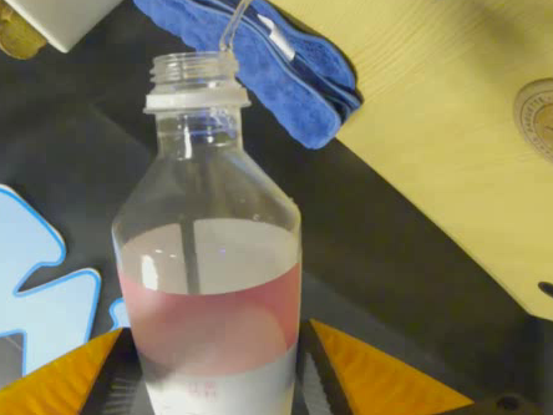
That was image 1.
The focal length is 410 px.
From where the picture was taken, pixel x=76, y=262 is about 0.463 m away.
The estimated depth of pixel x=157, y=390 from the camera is 0.124 m.
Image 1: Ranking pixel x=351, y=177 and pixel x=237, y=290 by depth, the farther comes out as pixel x=351, y=177.
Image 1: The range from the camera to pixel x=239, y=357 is 0.113 m.
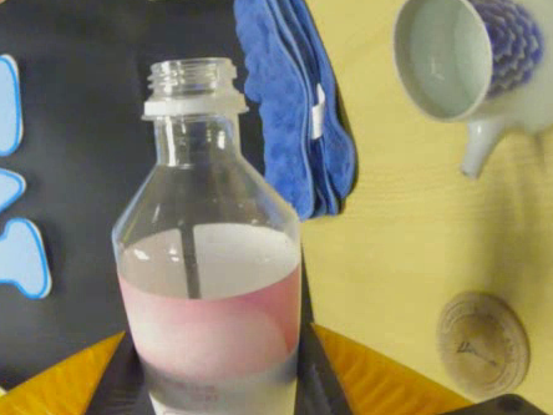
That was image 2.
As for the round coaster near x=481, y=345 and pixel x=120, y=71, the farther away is pixel x=120, y=71.
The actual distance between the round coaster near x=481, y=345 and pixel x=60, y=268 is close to 0.460 m.
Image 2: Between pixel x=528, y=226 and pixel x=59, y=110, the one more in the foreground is pixel x=528, y=226.
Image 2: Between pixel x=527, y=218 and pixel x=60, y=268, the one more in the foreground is pixel x=527, y=218.
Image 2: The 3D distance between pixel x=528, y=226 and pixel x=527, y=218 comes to 0.005 m.
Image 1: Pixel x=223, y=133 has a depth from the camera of 0.109 m.
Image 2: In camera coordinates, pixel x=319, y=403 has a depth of 0.105 m.
